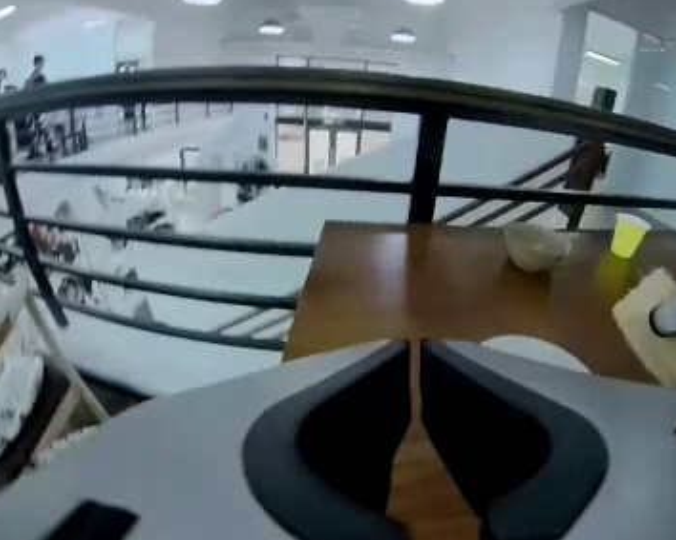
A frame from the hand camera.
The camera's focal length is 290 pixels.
camera proximity the sponge @ <667, 355> vs the point at <633, 359> ... sponge @ <667, 355>
camera proximity the point at <459, 306> vs the point at <489, 380> ... point at <489, 380>
camera proximity the point at <216, 174> vs the point at <377, 81> ... point at <377, 81>
real distance the point at <489, 380> to the sponge @ <667, 355> (inches) ... 7.5
measured depth of the point at <482, 285> (inches) ... 15.6
range to the point at <558, 124> (inches) ... 17.7
the point at <482, 285> to the point at <459, 306> dist (inches) ... 2.6
